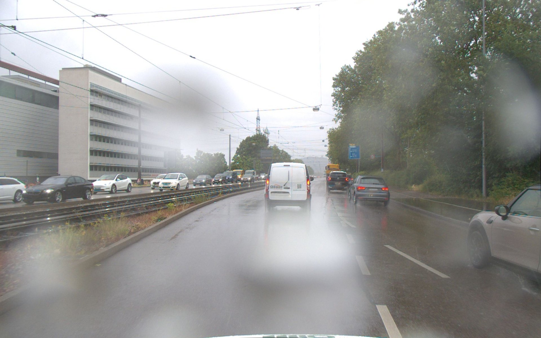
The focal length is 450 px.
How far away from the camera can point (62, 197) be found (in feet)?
82.4

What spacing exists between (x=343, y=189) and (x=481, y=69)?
14536mm

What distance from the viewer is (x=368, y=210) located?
2112cm

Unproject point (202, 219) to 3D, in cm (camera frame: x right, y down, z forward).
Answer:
(-226, 159, 1423)

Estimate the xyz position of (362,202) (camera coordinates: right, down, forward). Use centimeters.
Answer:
(406, 158, 2110)

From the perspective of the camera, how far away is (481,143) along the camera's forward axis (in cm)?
2475

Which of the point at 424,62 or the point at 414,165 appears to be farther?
the point at 414,165

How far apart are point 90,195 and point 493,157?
22986mm

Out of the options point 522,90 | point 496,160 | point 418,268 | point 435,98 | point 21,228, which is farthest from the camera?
point 435,98

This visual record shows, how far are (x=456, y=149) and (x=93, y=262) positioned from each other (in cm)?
2385

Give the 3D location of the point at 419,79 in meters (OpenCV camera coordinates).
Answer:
(9.08, -5.17, 28.54)

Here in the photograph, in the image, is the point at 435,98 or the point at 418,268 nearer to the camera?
the point at 418,268

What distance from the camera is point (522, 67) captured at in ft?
65.6

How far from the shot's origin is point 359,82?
2113 inches

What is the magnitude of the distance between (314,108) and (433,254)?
39.0m

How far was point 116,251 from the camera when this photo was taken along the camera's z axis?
7.98 metres

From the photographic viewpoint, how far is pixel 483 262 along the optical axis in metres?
7.31

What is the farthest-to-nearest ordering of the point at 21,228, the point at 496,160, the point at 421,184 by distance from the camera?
the point at 421,184 > the point at 496,160 > the point at 21,228

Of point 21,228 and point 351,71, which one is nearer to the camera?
point 21,228

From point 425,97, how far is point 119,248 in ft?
80.0

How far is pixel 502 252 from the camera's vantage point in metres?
6.91

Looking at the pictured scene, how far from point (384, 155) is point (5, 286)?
68795 millimetres

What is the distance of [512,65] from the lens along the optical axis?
2015 centimetres
